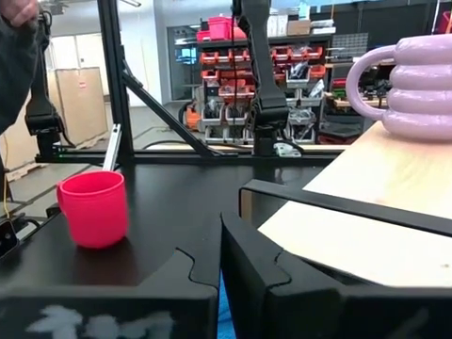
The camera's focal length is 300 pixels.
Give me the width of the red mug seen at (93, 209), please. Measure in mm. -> 86 millimetres.
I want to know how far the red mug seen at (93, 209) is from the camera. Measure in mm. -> 399 millimetres.
